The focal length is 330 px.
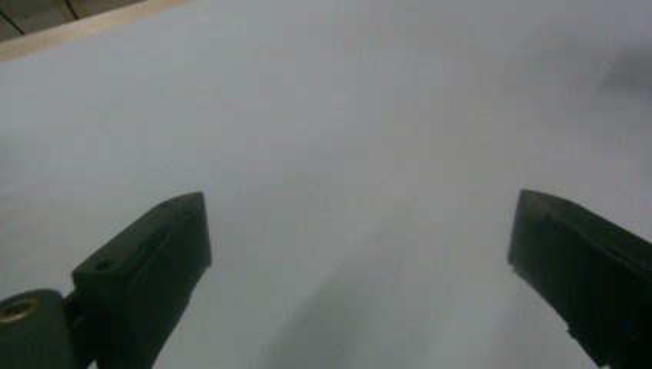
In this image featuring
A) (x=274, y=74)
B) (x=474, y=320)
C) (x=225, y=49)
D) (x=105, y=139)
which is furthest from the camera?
(x=225, y=49)

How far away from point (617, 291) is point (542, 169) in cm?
15.9

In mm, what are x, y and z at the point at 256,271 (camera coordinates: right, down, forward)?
(-32, 41, 157)

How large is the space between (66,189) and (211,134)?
8.7cm

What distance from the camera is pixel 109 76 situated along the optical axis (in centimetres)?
26.6

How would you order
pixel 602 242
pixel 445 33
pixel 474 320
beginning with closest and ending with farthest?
pixel 602 242, pixel 474 320, pixel 445 33

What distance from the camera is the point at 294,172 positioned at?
198 mm

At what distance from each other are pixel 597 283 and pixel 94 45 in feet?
1.247

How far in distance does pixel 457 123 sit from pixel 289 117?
11.6cm

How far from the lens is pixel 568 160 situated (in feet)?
0.674

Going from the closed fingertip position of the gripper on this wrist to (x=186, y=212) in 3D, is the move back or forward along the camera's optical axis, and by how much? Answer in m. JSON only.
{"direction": "back", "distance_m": 0.029}

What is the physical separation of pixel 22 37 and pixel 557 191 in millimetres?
508

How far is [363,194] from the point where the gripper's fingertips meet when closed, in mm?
75

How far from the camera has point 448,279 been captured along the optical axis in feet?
0.507

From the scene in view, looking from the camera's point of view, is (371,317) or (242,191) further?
(242,191)

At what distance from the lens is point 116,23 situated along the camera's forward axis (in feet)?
1.218

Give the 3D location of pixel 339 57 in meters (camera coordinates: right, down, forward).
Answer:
(0.012, -0.108, 0.284)

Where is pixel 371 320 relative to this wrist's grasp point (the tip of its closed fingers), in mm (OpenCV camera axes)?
(9, 52, 30)

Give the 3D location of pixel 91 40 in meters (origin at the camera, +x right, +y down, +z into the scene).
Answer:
(-0.215, -0.132, 0.304)

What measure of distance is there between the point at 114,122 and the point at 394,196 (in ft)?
0.641

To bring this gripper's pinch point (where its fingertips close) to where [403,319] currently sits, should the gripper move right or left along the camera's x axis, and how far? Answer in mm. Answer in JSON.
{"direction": "right", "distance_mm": 23}

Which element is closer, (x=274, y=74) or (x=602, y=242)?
(x=602, y=242)

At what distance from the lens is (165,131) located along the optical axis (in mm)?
222

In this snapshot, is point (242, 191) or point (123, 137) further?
point (123, 137)

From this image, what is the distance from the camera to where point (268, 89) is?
253 mm

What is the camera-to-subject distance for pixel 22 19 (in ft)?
3.346

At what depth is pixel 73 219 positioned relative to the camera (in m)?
0.176
